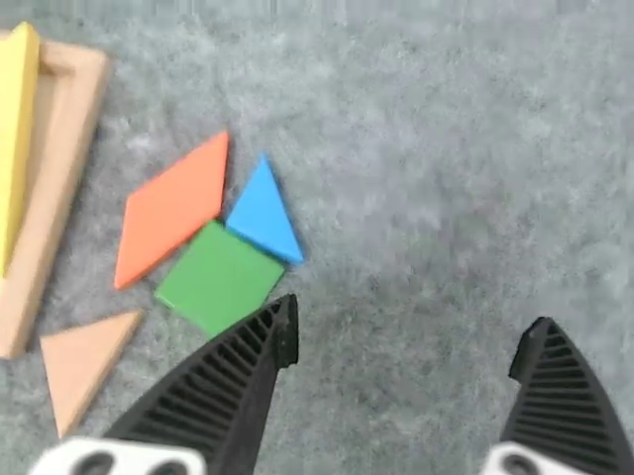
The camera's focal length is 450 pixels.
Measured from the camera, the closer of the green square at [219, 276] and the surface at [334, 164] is the green square at [219, 276].
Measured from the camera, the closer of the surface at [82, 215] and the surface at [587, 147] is the surface at [82, 215].
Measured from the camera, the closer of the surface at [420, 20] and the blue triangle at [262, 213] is the blue triangle at [262, 213].
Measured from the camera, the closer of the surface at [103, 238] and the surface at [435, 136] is the surface at [103, 238].
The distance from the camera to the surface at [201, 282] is 17.0 cm.
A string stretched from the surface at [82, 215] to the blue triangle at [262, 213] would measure 7.0 cm.
